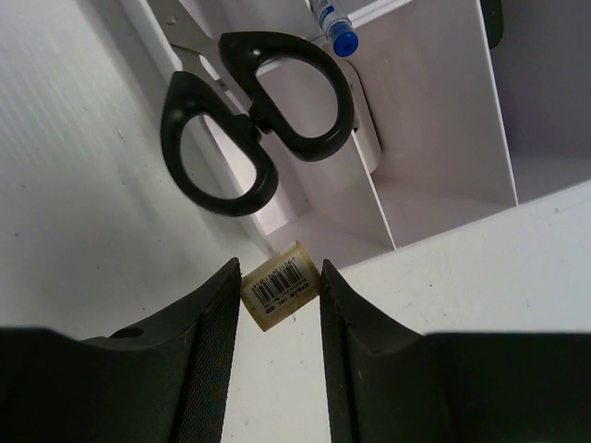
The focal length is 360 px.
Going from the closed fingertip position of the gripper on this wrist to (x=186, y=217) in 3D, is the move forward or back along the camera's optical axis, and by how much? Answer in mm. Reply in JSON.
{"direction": "forward", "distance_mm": 66}

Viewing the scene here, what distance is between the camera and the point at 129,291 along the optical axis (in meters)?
0.213

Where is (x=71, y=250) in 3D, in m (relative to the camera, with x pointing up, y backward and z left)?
(-0.013, -0.196, 0.123)

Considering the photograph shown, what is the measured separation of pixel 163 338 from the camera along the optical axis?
0.234 feet

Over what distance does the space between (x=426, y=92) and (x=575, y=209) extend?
0.292 metres

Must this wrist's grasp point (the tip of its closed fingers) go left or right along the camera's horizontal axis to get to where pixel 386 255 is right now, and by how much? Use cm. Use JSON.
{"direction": "right", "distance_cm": 4.8}

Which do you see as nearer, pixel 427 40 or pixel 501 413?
pixel 501 413

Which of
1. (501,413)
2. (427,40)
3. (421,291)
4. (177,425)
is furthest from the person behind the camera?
(421,291)

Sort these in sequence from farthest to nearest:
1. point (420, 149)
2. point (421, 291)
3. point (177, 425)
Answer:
point (421, 291) > point (420, 149) > point (177, 425)

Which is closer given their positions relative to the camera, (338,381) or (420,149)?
(338,381)

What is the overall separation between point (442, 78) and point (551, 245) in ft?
0.950

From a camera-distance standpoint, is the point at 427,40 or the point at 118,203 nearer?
the point at 427,40

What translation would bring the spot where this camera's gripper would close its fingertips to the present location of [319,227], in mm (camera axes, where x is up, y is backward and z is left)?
(16, -65, -21)

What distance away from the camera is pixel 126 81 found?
0.612 feet

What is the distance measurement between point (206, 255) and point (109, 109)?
0.097m

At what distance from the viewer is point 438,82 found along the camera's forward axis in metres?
0.156

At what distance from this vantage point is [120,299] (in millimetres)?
212

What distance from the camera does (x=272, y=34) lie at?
4.81 inches

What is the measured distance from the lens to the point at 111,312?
0.212 metres

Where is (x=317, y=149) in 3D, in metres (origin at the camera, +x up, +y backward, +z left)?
(0.024, -0.110, -0.006)

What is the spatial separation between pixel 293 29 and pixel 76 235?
0.507 feet

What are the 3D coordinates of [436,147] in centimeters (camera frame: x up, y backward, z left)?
(4.0, -17.9, -7.0)

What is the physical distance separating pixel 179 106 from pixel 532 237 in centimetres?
34.6

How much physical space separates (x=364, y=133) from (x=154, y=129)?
4.67 inches

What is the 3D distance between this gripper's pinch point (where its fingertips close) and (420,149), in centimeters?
10.1

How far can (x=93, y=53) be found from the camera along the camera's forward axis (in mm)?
178

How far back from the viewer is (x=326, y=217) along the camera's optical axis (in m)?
0.221
